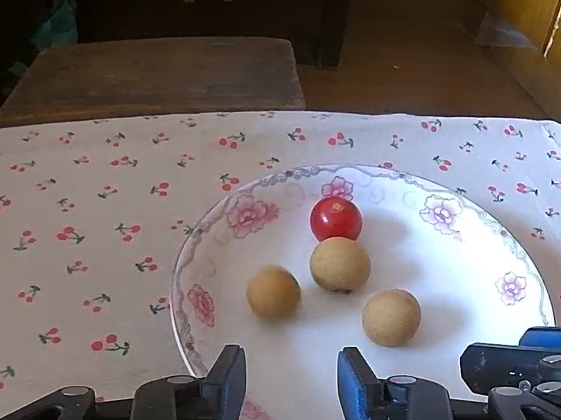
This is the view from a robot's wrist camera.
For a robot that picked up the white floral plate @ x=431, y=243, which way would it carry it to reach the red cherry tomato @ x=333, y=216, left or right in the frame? left
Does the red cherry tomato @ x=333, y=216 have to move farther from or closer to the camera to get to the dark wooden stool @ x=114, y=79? farther
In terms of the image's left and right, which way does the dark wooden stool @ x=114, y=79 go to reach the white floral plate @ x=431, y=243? right
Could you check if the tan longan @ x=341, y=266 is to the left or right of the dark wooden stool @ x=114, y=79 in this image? right
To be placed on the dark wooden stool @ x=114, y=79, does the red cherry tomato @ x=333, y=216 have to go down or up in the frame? up
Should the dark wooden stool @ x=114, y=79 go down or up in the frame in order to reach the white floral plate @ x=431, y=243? down
